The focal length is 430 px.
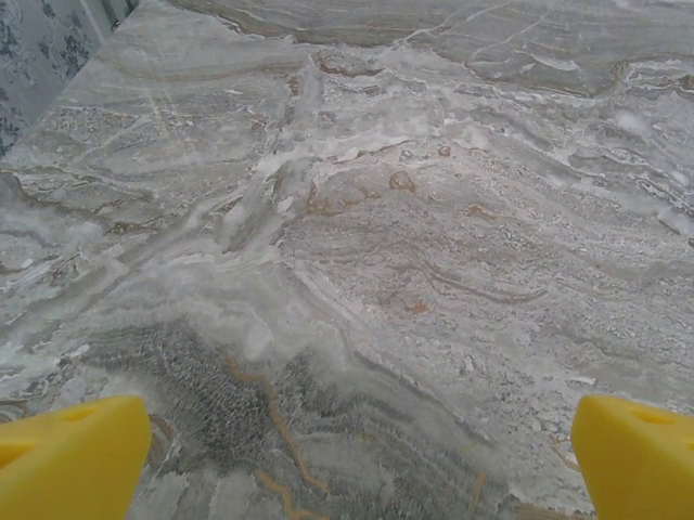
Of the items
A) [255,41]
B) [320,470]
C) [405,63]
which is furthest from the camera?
[255,41]

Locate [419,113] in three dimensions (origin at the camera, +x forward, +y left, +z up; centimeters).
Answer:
(25.7, -4.0, 8.9)

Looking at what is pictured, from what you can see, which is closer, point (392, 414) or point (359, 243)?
point (392, 414)

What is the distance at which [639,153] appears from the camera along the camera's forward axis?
0.23 meters

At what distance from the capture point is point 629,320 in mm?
169

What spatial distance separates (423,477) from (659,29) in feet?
1.15

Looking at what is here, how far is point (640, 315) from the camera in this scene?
0.17 metres

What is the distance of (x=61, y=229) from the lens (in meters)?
0.21

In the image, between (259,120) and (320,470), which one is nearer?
(320,470)

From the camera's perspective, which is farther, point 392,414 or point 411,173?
point 411,173

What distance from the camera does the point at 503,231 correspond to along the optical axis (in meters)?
0.20

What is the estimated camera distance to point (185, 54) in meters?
0.31

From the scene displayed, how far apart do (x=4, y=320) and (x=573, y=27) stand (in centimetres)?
39.3

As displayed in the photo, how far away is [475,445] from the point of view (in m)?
0.14

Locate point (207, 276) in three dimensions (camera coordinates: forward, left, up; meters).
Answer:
(0.192, 0.065, -0.007)

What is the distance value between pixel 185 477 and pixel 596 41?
359mm

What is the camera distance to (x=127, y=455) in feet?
0.29

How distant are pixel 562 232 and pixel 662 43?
0.667 ft

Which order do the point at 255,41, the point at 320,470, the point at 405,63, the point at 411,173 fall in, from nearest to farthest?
the point at 320,470, the point at 411,173, the point at 405,63, the point at 255,41

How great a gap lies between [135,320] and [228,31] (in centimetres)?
25.6

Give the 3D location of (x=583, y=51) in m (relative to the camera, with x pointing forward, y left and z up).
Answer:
(0.291, -0.160, 0.145)

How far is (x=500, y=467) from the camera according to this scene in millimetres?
140

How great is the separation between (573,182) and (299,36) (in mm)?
227
